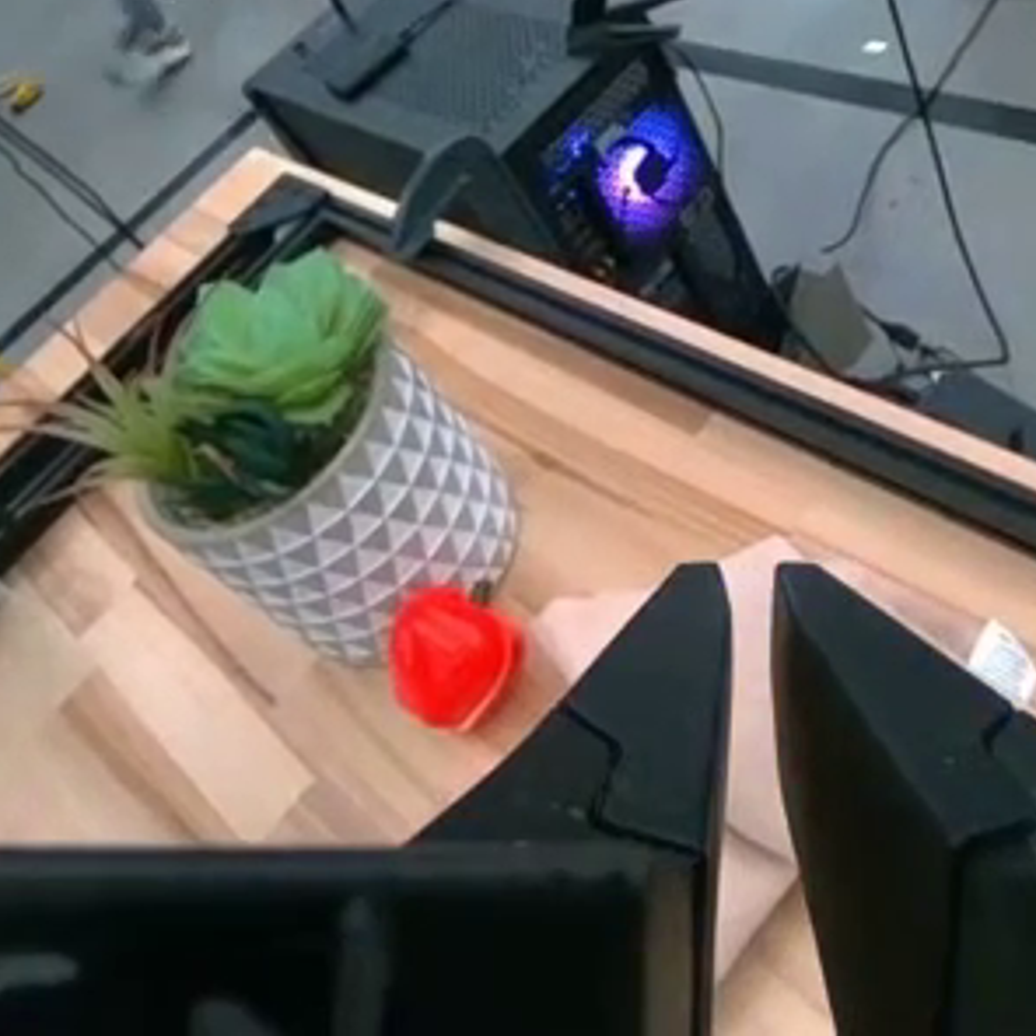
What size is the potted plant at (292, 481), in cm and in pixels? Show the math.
Real size ≈ 15.5 cm
Edges: (186, 331), (393, 622)
Size in pixels = √((393 − 186)² + (622 − 331)²) = 357 px
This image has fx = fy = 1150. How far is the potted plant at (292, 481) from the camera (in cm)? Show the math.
Distance from the camera = focal length × real size ÷ size in pixels = 1150 × 15.5 ÷ 357 = 49.9 cm
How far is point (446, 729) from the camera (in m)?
0.519
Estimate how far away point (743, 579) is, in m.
0.486
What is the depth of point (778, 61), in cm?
222.3
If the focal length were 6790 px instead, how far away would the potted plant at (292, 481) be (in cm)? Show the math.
Distance from the camera = focal length × real size ÷ size in pixels = 6790 × 15.5 ÷ 357 = 294.8 cm
